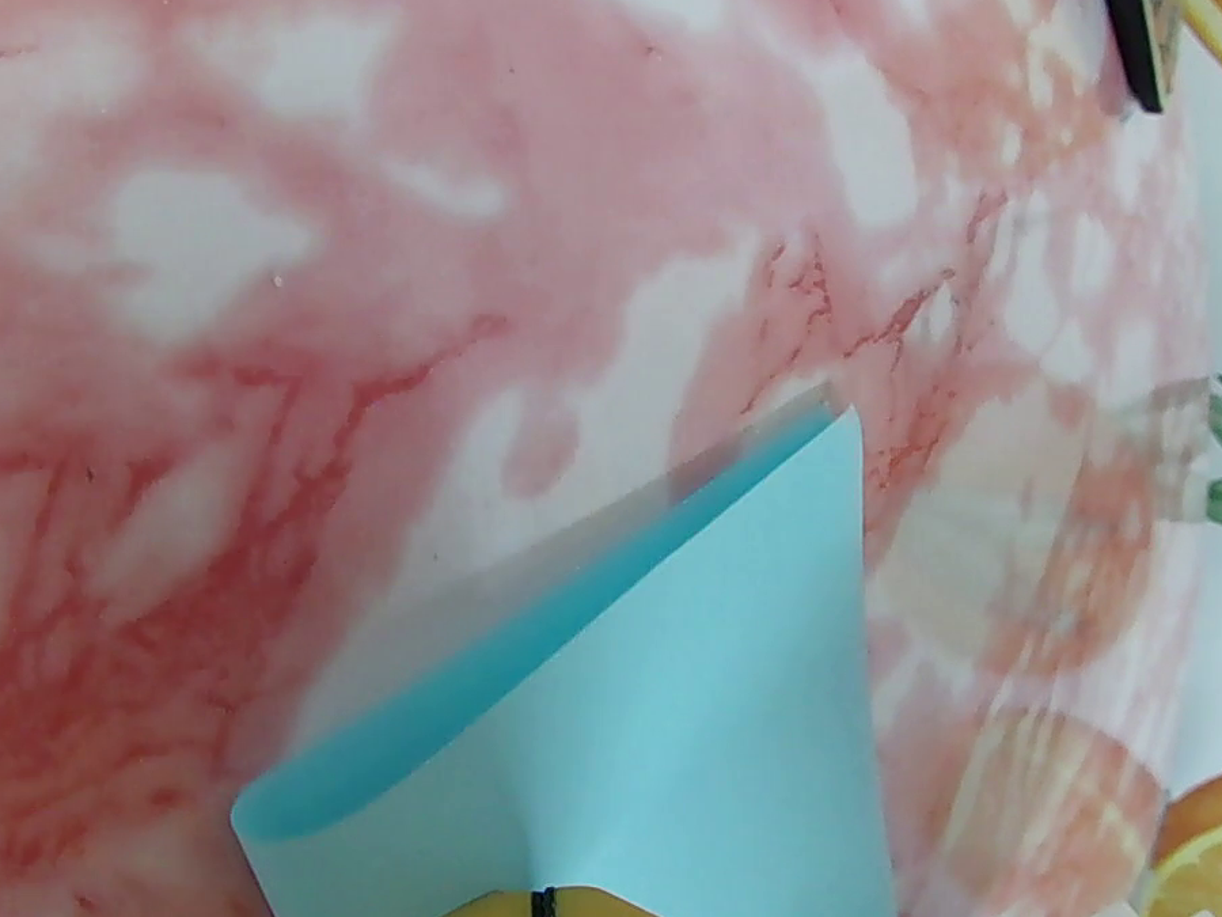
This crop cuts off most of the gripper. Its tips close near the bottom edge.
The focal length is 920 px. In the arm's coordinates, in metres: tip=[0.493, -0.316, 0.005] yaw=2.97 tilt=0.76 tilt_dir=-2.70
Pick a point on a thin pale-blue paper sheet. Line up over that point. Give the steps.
Thin pale-blue paper sheet: at (663, 734)
Spot straight below the gripper: (488, 894)
Offset right in the image ≈ 0.024 m
Offset up in the image ≈ 0.013 m
Image right, in the arm's axes = (cos(yaw), sin(yaw)) = (cos(2.97), sin(2.97)) = (-0.985, 0.171)
Image up, in the arm's axes = (-sin(yaw), cos(yaw)) = (-0.171, -0.985)
Move = offset right * image right + offset up * image up = 0.024 * (-0.985, 0.171) + 0.013 * (-0.171, -0.985) = (-0.026, -0.009) m
Target = tip + move = (0.493, -0.316) + (-0.026, -0.009) = (0.467, -0.325) m
Length of the move = sqrt((-0.026)^2 + (-0.009)^2) = 0.028 m
Lined up before moving (within 0.02 m)? 0.028 >= 0.02, so no
